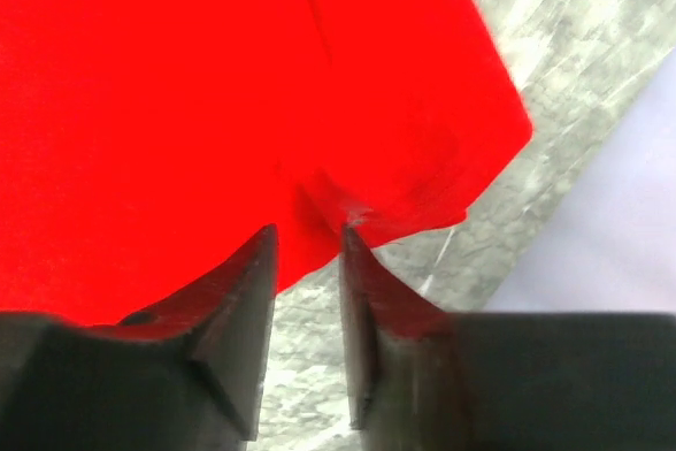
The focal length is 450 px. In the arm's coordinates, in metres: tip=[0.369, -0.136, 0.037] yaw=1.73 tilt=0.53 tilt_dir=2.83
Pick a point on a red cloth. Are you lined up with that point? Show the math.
Red cloth: at (174, 79)
Where the gripper would land: (293, 206)
Gap right in the picture ~ -0.037 m
Gap up in the picture ~ 0.049 m
Picture right, in the arm's axes = (cos(yaw), sin(yaw)) = (cos(1.73), sin(1.73)) = (-0.159, 0.987)
Picture up, in the arm's axes = (-sin(yaw), cos(yaw)) = (-0.987, -0.159)
Move = gap right * picture right + gap up * picture up = -0.037 * (-0.159, 0.987) + 0.049 * (-0.987, -0.159) = (-0.042, -0.044) m
New position = tip + move = (0.369, -0.136) + (-0.042, -0.044) = (0.327, -0.180) m
Distance to move = sqrt((-0.042)**2 + (-0.044)**2) = 0.061 m
Lined up (within 0.02 m)? 0.061 >= 0.02, so no
